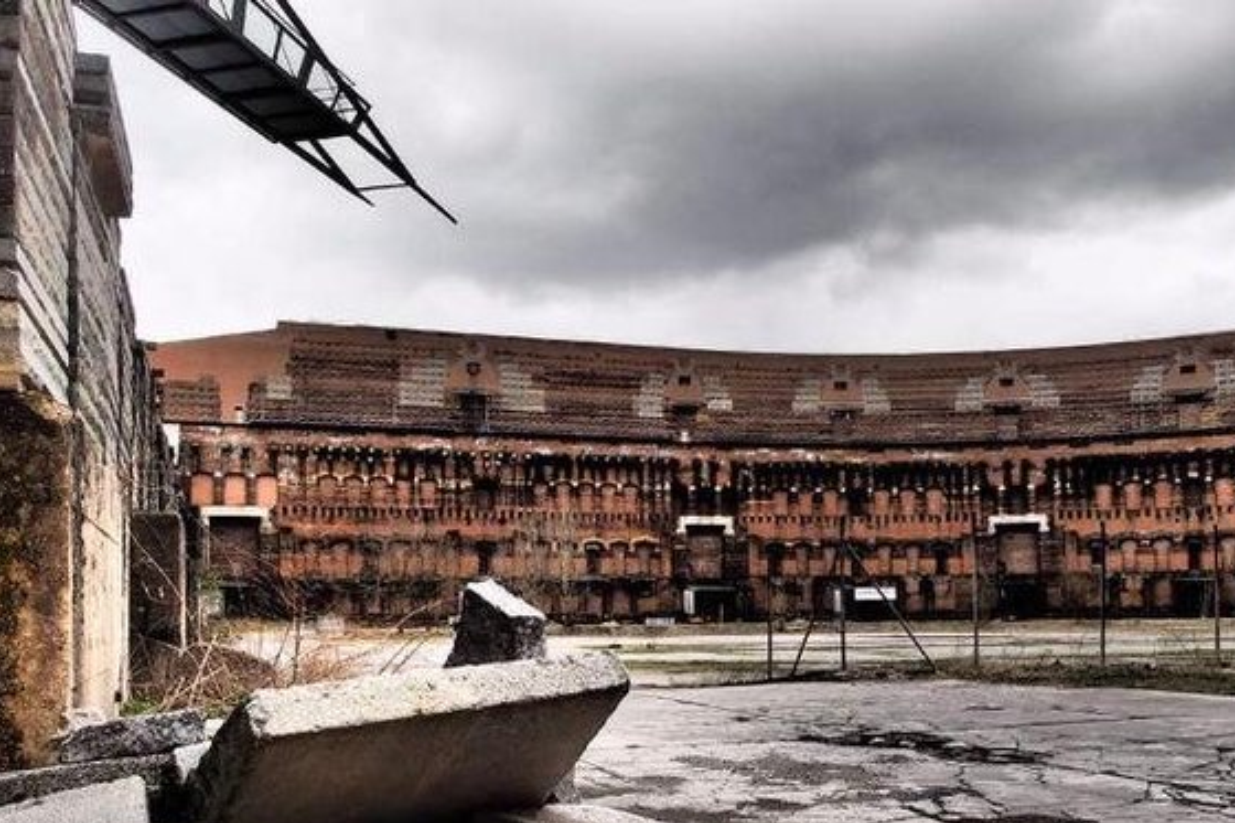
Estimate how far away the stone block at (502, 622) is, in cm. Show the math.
Edges: (454, 623), (547, 623)
Real size ≈ 28.5 cm
Apparent size = 547 − 454 = 93 px
Focal length ≈ 1100 px
Distance = focal length × real size / apparent size = 1100 × 28.5 / 93 = 337.1 cm
